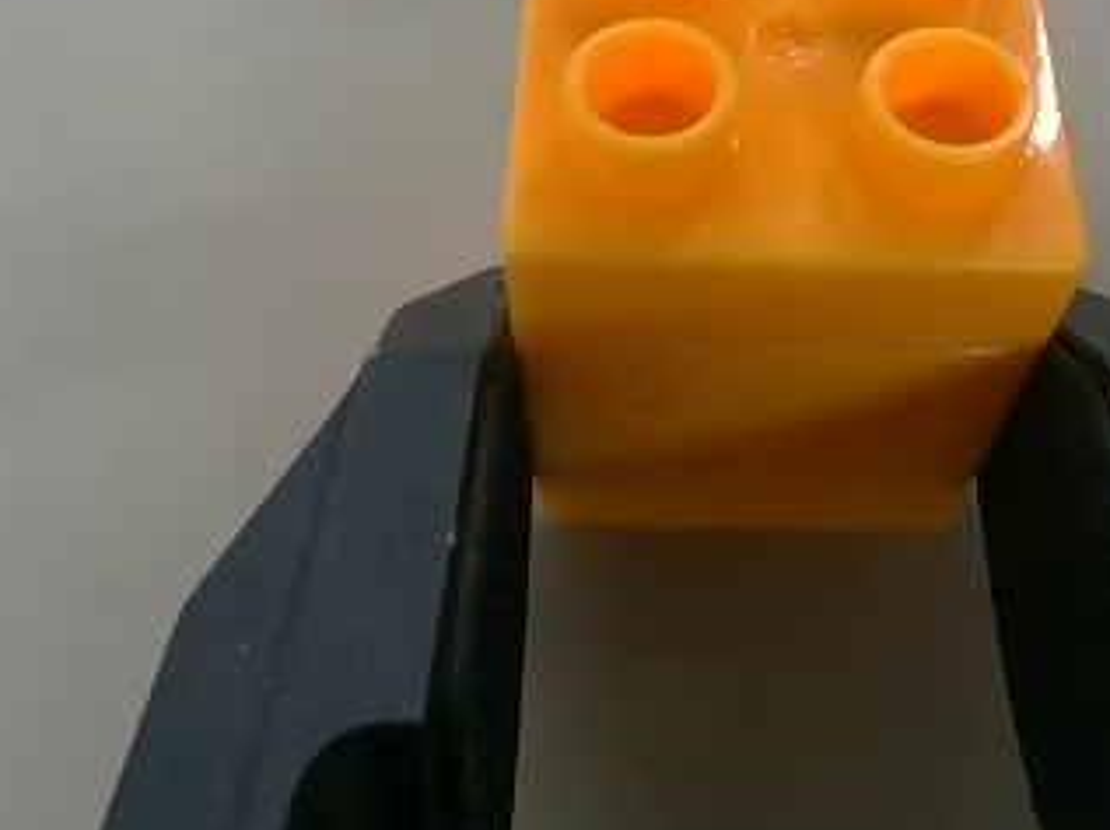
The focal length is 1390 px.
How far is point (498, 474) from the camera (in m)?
0.077
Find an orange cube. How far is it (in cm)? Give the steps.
Position in the image: (789, 173)
Edge pixels: (505, 180), (1076, 180)
Size in pixels = 1076 - 505 = 571 px
Real size ≈ 3.2 cm
Distance from the camera = focal length * real size / size in pixels = 1390 * 3.2 / 571 = 7.8 cm
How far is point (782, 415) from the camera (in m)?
0.087
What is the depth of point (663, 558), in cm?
8.8
